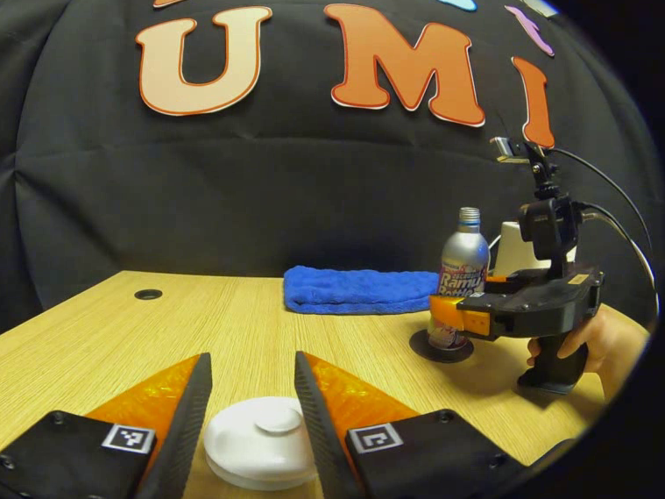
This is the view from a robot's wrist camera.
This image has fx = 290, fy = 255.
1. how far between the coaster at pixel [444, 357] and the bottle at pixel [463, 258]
around 14.4 cm
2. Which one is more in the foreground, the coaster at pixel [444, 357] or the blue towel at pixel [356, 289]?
the coaster
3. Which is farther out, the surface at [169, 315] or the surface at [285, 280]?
the surface at [285, 280]
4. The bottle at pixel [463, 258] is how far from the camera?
around 30.9 cm
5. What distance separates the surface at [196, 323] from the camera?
around 37.8 cm
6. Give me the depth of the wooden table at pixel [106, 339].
around 26.6 cm
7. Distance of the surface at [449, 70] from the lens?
around 47.8 cm
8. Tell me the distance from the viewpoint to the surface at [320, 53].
around 44.9 cm
